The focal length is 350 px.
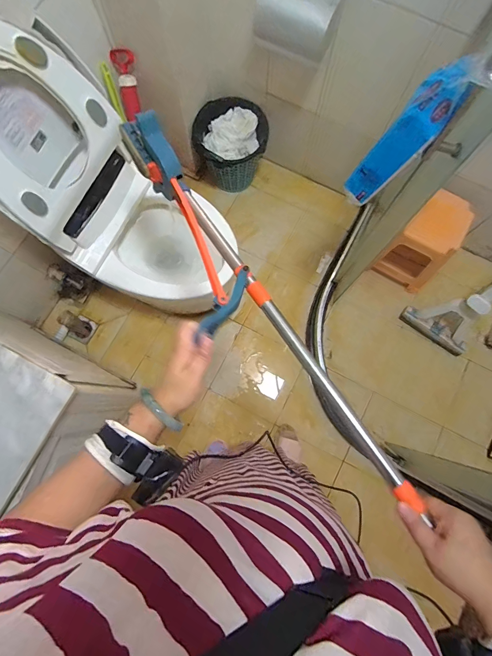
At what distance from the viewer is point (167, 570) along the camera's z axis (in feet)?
0.90

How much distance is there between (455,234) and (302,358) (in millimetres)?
1105

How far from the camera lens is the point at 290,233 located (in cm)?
154.7

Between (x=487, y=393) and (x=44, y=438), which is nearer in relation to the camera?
(x=44, y=438)

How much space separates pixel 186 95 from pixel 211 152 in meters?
0.21

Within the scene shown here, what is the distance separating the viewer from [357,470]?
4.379 ft

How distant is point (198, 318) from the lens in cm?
150.8

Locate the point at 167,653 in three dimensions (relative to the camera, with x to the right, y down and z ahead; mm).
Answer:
(-51, 210, 224)

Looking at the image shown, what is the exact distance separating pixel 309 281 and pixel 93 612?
54.10 inches

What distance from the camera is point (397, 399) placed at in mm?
1426

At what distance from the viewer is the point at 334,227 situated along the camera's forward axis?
148.3 centimetres

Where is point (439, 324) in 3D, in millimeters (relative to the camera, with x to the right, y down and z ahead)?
(788, -15, 1413)

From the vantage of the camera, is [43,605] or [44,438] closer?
[43,605]

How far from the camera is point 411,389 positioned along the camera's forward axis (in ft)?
4.72

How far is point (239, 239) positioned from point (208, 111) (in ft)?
1.68

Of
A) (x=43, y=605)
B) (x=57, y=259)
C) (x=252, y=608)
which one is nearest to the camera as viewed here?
(x=43, y=605)

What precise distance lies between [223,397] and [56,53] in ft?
3.81

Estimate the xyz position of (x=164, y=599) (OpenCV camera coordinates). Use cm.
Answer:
(-6.0, 20.1, 25.6)

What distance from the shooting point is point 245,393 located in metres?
1.41

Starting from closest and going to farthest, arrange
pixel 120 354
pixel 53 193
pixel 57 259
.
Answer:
pixel 53 193 → pixel 57 259 → pixel 120 354

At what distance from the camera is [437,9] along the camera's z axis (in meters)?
0.86

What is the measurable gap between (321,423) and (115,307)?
98.9cm

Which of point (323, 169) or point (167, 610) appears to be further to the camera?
point (323, 169)
